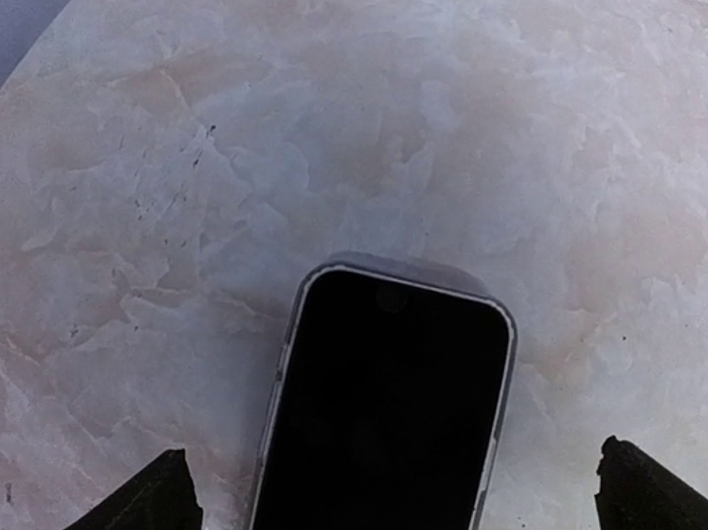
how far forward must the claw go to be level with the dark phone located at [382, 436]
0.040 meters
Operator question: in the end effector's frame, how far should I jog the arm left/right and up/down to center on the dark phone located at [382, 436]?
0.004 meters to the left / 0.033 meters down
